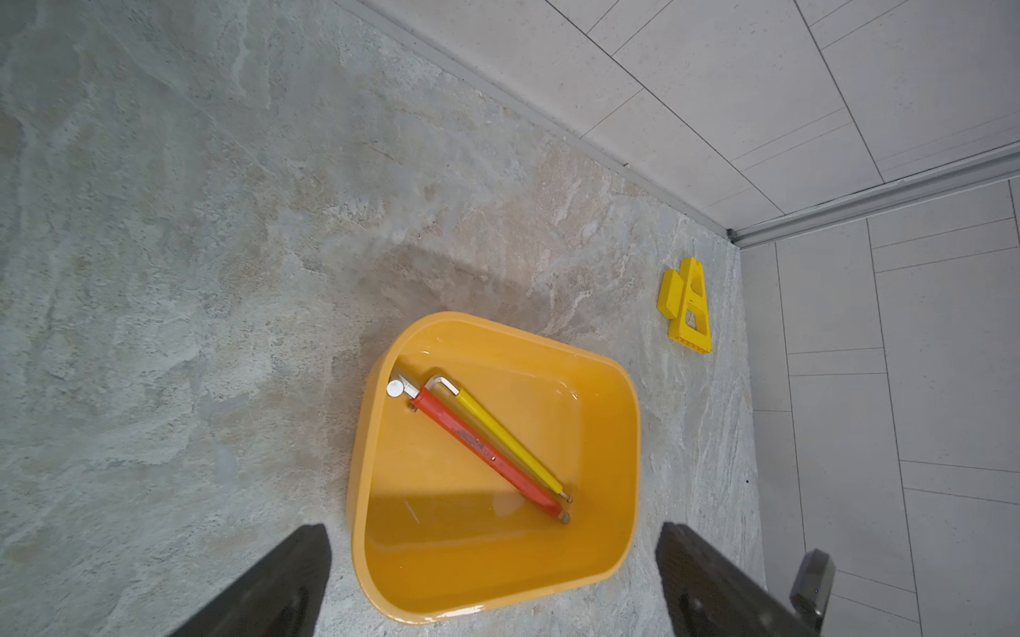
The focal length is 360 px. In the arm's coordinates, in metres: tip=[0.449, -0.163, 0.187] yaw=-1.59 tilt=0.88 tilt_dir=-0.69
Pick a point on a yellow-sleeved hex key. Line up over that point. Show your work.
Yellow-sleeved hex key: pixel (465, 399)
Going straight down, the gripper lands at: (332, 458)
Offset right in the image: about 0.092 m
Offset up in the image: about 0.036 m
Image right, in the arm's axes = (cos(yaw), sin(yaw)) = (cos(-1.59), sin(-1.59)) = (-0.019, -1.000)
Image up, in the arm's axes = (-sin(yaw), cos(yaw)) = (1.000, -0.019)
Move = offset right * image right + offset up * image up = 0.092 * (-0.019, -1.000) + 0.036 * (1.000, -0.019) = (0.034, -0.093) m
Goal = tip + move = (0.449, -0.163) + (0.034, -0.093) = (0.483, -0.256) m
Distance to move = sqrt(0.034^2 + (-0.093)^2) = 0.099 m
Already lined up (within 0.02 m)? 0.099 >= 0.02, so no
